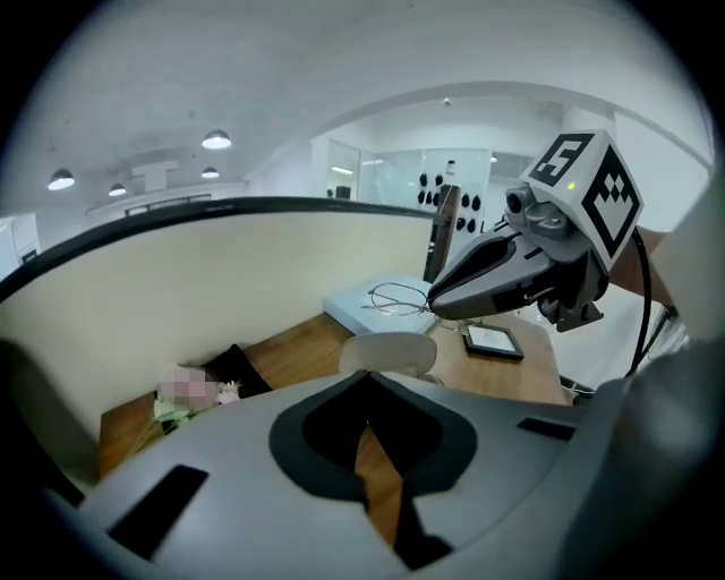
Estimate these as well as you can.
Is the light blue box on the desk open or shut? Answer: The light blue box looks shut.
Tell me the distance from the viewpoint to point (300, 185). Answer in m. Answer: 2.94
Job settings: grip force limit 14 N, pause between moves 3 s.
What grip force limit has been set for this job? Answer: The grip force limit is set to 14 N.
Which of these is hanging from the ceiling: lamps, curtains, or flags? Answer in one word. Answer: Lamps
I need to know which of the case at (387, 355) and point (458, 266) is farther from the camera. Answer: case at (387, 355)
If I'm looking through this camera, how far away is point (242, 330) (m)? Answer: 0.30
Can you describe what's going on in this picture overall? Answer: A wide-angle view looks over a gripper's jaws toward a wooden desk with a pale partition behind it, in a bright white room with hanging lamps. Another gripper, topped with a cube of black and white markers, is near a pair of thin-framed glasses. A light blue box, a dark-framed item and what look like flowers are also on the desk.
